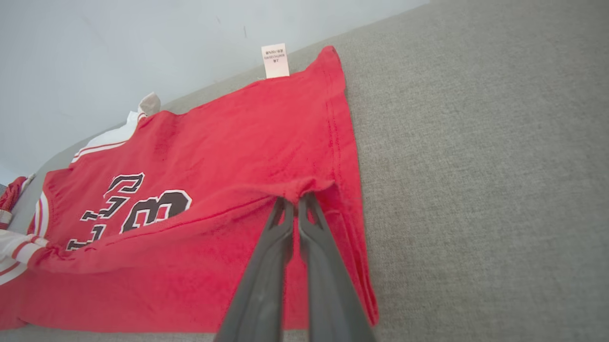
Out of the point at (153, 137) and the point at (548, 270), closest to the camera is the point at (548, 270).
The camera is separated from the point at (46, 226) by 26 centimetres.
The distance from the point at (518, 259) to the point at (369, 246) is 7 centimetres.
